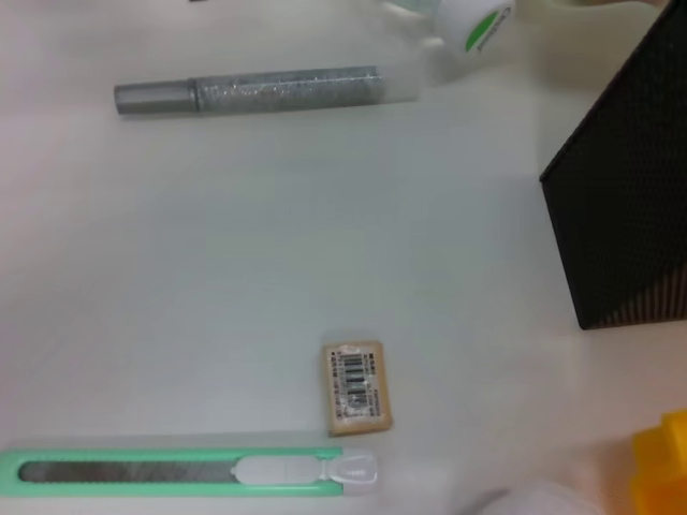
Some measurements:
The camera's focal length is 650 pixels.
distance between the glue stick at 253,90 and the point at 374,394 - 13.7 cm
the glue stick at 253,90 camera distance - 27.7 cm
the point at 651,317 z distance from camera - 25.6 cm
the point at 374,394 z distance from camera - 23.6 cm
the point at 132,367 depth - 23.9 cm
the point at 523,439 distance to camera - 24.5 cm
sensor-to-point at 257,378 distance - 24.3 cm
depth at the point at 535,359 - 25.8 cm
